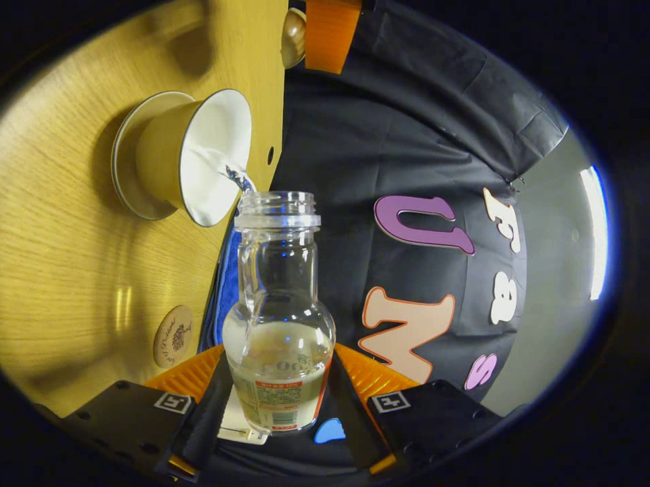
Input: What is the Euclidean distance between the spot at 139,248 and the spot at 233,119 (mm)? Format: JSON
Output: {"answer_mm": 145}
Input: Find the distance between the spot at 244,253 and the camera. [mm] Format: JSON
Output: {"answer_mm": 94}
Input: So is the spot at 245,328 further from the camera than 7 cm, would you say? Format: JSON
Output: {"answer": true}
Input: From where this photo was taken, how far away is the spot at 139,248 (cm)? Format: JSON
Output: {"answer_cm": 13.1}
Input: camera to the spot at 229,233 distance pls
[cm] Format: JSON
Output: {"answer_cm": 36.8}
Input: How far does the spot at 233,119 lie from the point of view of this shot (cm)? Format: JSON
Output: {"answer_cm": 12.9}
